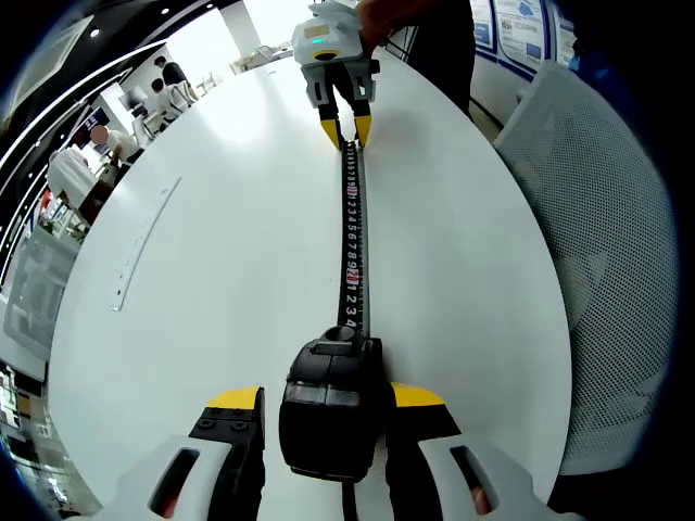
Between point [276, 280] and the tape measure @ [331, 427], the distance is 15.0 centimeters.
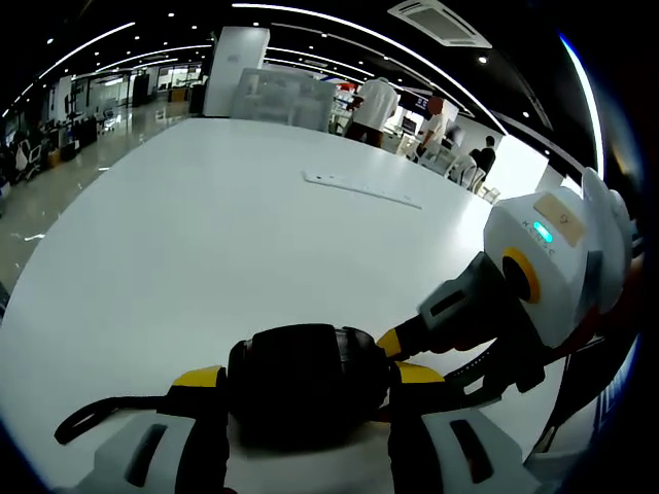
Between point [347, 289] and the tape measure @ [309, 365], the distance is 14.1 centimeters.
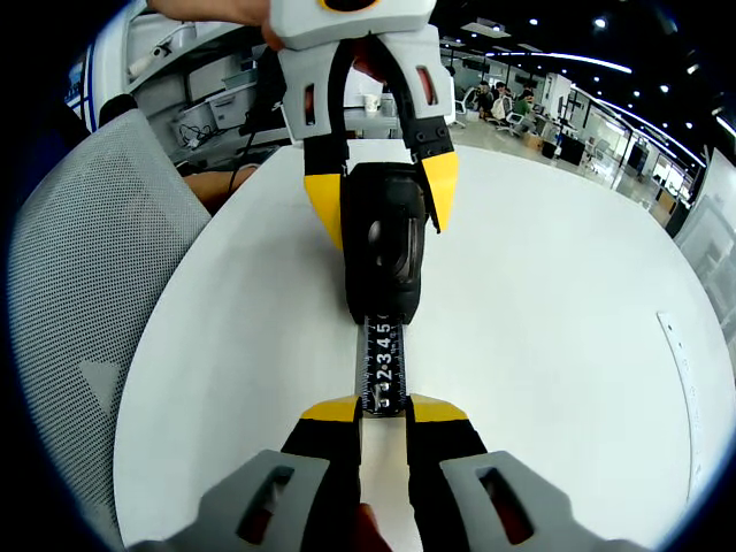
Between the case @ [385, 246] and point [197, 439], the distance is 16.6 centimeters.
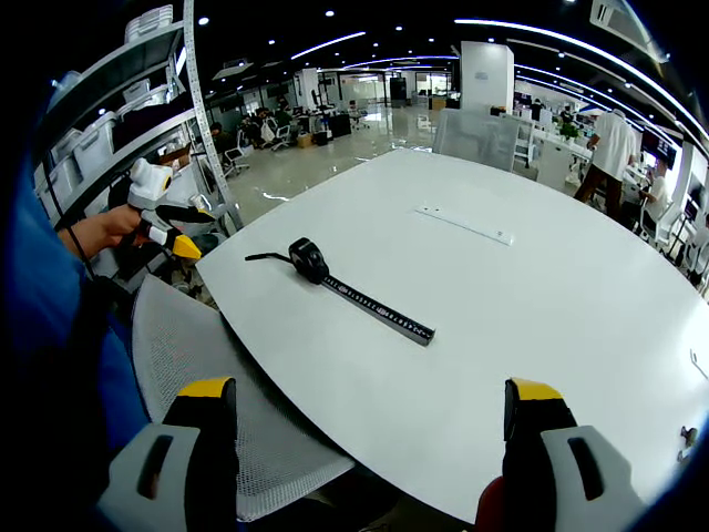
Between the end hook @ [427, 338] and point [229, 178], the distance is 469.0 centimeters.
